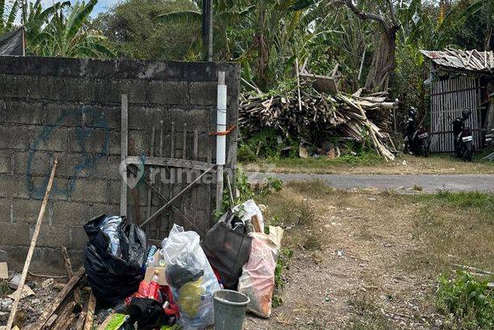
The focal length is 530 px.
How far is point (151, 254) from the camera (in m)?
5.152
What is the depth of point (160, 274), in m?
4.828
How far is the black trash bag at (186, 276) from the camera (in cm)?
452.7
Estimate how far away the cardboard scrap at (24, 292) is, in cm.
518.8
